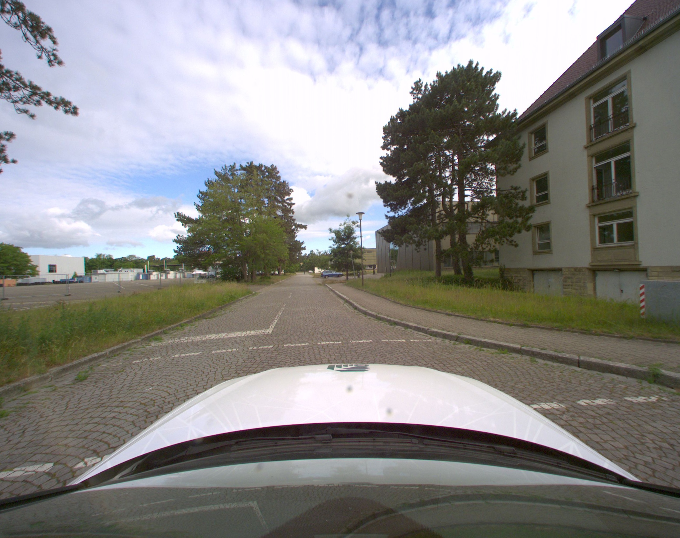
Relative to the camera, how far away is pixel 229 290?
1613 centimetres

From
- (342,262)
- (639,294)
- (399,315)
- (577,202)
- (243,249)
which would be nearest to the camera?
(639,294)

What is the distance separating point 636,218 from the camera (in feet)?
43.0

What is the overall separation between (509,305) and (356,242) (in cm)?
2456

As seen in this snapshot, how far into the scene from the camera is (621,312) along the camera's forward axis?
576cm

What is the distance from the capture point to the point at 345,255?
29.4m

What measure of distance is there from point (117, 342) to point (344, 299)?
9783 mm

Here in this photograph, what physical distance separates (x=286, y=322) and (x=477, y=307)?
19.2 feet

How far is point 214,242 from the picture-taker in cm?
3108

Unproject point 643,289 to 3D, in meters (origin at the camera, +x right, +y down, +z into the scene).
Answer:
(6.41, 0.47, 5.46)

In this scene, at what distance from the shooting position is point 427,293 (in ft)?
32.0

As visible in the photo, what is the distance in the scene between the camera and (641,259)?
13.0 meters

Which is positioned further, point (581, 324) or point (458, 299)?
point (458, 299)

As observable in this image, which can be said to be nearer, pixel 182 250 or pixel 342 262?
pixel 342 262

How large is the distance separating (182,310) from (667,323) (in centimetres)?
1343

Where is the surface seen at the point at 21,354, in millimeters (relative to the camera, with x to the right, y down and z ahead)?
(-5411, 1436, 4259)

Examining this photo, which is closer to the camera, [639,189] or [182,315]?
[182,315]

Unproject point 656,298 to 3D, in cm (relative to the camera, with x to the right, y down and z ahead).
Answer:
(647, 62, 528)

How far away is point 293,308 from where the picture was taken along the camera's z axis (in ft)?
35.0

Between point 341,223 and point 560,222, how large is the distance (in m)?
20.6

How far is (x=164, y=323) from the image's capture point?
25.5ft

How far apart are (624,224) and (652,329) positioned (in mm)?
16224

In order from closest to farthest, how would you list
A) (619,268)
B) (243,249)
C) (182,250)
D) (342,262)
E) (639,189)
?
(639,189), (619,268), (342,262), (243,249), (182,250)
